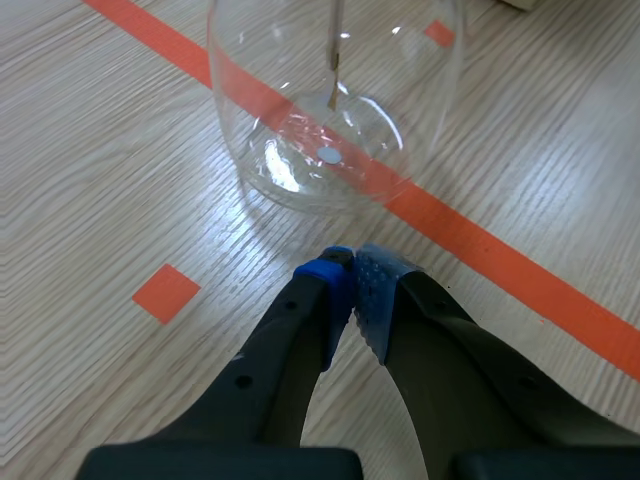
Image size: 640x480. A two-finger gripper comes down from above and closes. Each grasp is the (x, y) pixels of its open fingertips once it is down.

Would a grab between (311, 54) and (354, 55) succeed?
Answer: Yes

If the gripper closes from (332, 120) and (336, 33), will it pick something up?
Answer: Yes

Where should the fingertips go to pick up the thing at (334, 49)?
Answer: [[318, 119], [345, 34]]

